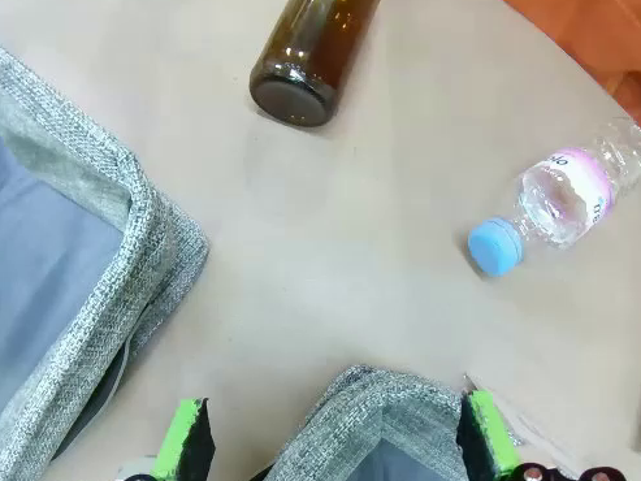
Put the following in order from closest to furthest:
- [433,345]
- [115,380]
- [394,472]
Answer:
[115,380]
[394,472]
[433,345]

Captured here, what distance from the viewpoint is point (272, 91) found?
25.4cm

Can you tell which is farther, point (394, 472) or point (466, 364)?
point (466, 364)

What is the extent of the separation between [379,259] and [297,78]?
11.5cm

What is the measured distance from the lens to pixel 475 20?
330mm

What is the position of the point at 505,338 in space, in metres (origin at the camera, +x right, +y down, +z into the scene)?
(0.118, 0.062, 0.277)

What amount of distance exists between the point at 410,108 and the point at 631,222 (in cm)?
20.0

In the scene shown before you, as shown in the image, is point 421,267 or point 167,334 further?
point 421,267

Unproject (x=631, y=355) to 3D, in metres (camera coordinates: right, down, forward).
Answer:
(0.235, 0.083, 0.289)

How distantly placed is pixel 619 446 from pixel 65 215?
1.351 ft

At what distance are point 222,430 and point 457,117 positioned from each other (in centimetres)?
25.1

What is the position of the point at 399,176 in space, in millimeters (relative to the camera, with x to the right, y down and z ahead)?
(50, -41, 290)

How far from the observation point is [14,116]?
6.71 inches

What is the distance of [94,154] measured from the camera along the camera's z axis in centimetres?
15.9

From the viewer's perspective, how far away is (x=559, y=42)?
0.357 metres

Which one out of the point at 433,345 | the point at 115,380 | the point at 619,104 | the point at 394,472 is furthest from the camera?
the point at 619,104

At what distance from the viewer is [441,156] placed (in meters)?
0.298

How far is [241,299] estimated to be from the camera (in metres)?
0.260

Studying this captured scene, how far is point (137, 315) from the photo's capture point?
19.4 centimetres

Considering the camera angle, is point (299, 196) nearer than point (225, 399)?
No

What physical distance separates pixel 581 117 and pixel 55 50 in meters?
0.403

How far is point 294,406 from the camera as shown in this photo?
252 mm

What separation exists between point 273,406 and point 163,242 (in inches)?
4.75
